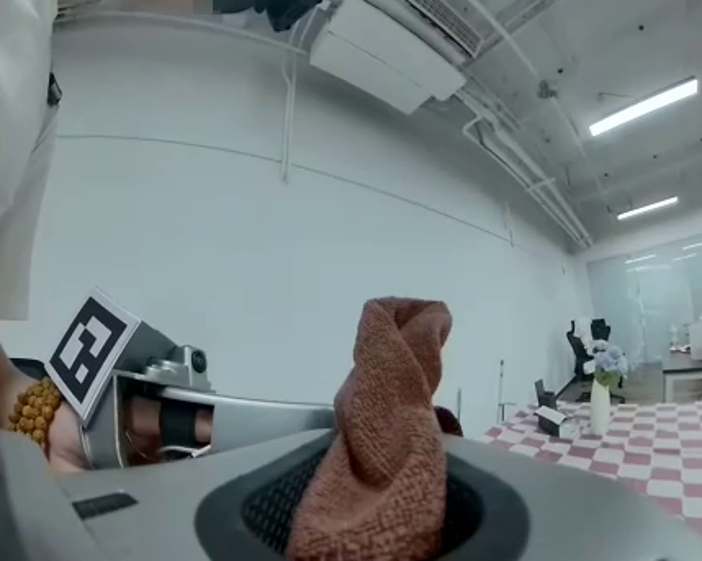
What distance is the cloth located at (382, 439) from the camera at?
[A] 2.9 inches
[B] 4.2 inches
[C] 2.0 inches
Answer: A
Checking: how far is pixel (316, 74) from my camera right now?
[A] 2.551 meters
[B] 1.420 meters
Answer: B
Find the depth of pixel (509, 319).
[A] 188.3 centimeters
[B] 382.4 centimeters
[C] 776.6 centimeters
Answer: A
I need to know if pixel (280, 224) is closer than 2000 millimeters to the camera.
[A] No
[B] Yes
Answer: B
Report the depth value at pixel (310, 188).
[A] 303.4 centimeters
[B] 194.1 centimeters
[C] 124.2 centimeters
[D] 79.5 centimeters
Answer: C
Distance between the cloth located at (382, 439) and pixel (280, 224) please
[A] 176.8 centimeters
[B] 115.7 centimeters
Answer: B
